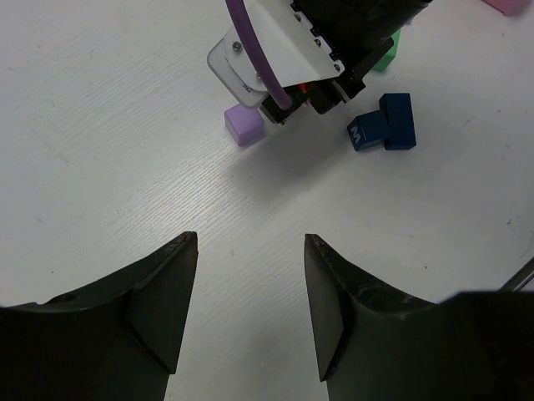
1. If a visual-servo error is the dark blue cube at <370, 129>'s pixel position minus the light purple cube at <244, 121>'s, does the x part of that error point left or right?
Right.
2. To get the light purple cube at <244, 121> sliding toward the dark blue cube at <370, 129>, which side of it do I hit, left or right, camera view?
Left.
